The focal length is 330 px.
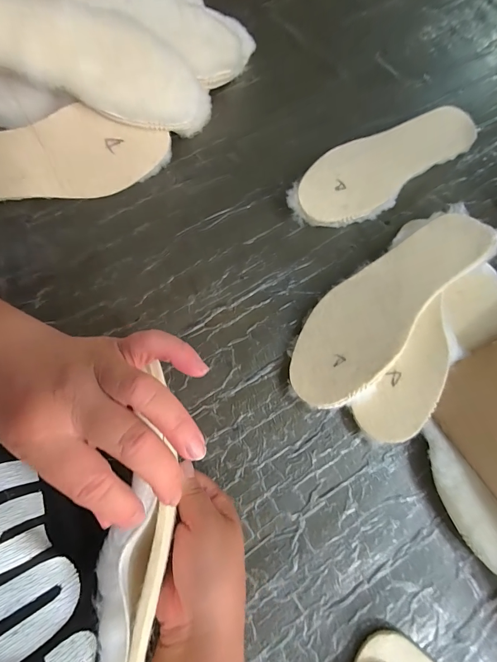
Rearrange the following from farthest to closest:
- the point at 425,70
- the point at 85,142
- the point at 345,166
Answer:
1. the point at 425,70
2. the point at 345,166
3. the point at 85,142

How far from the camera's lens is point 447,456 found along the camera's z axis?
296 millimetres

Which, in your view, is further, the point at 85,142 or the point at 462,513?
the point at 85,142

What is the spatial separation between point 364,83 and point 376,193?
0.207 metres

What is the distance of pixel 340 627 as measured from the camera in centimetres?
27.8

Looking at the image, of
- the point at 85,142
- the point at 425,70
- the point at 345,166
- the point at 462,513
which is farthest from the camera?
the point at 425,70

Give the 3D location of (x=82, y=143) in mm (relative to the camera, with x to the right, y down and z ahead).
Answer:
(-177, -200, 354)

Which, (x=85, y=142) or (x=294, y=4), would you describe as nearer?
(x=85, y=142)

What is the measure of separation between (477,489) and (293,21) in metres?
0.626

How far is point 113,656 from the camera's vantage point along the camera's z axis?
0.178 m

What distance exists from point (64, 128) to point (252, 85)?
250mm

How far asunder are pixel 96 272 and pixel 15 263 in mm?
86

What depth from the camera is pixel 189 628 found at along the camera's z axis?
0.207 meters

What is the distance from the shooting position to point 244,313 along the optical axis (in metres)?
0.356

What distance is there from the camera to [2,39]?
0.305m

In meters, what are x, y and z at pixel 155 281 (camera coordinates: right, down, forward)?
(-0.101, -0.054, 0.359)

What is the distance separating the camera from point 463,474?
28.8 cm

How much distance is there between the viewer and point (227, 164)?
40.6cm

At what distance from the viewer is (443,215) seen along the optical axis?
0.352 metres

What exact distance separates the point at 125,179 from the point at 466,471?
449 millimetres

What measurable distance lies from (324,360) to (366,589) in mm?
200

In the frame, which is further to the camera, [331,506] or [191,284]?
[191,284]

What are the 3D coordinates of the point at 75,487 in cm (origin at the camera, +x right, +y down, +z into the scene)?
(-8.2, 7.4, 15.7)
